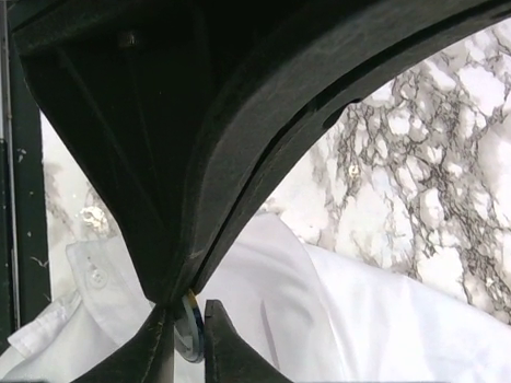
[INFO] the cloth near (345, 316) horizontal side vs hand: Right
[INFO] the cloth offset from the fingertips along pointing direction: 10.2 centimetres
